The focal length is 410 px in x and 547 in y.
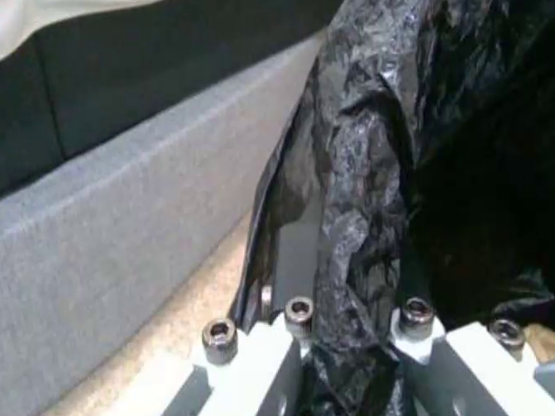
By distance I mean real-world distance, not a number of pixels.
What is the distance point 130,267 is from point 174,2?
22.6cm

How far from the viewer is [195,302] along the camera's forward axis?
0.54m

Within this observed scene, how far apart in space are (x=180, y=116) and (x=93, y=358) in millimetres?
230

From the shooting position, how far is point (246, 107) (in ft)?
1.95

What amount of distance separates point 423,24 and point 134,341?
468mm

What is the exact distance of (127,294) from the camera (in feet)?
1.57

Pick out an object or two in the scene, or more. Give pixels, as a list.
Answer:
- black bag [413,107]

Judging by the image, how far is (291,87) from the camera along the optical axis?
69.8 centimetres

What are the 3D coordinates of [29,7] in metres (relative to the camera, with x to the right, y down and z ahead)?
(-0.182, -0.111, 0.306)

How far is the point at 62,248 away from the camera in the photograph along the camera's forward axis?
39.8 cm

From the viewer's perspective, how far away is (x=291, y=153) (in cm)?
14.8

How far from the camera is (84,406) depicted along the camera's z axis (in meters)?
0.44

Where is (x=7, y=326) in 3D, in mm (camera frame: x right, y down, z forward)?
(-243, 80, 377)

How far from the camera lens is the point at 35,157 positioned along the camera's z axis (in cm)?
37.5

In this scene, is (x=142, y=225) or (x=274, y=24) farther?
(x=274, y=24)

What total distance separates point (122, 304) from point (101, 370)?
2.35 inches
